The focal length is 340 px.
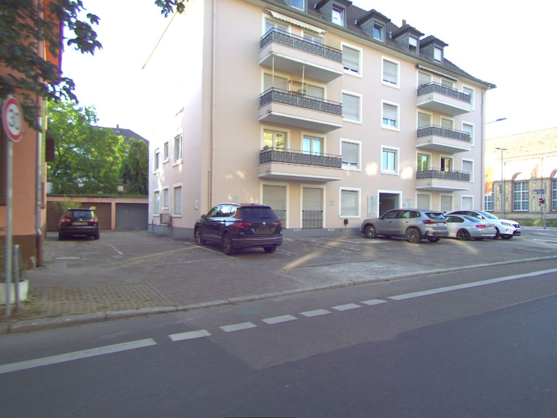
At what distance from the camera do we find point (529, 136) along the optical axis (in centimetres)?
5693

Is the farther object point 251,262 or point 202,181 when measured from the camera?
point 202,181

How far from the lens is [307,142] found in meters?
18.9

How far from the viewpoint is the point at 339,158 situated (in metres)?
19.9

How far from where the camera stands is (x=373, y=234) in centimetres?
1946

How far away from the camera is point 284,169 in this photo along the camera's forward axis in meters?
16.2

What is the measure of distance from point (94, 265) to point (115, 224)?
19.0 metres

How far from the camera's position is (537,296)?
260 inches

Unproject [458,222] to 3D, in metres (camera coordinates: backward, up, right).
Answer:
(-19.55, -0.71, 9.99)

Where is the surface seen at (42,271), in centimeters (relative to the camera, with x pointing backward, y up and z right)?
(-729, -132, -518)

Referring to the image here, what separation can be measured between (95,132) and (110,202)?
53.6 feet

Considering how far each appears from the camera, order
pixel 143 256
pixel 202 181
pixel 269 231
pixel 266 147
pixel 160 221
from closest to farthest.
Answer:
pixel 143 256, pixel 269 231, pixel 202 181, pixel 266 147, pixel 160 221

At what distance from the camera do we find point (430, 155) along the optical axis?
24541mm

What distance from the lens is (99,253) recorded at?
10.1 meters

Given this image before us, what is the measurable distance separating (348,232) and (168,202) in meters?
10.4

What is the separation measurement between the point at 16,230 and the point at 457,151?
89.5 ft

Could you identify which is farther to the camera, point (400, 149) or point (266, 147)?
point (400, 149)

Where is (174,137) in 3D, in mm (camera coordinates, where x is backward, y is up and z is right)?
(-18551, 3791, -5689)

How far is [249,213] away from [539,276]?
7796 mm

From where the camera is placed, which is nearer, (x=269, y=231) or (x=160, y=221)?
(x=269, y=231)

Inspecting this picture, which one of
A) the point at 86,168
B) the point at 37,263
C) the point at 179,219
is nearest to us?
the point at 37,263

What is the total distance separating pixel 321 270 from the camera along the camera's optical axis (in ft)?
28.7

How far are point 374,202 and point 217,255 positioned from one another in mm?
13498
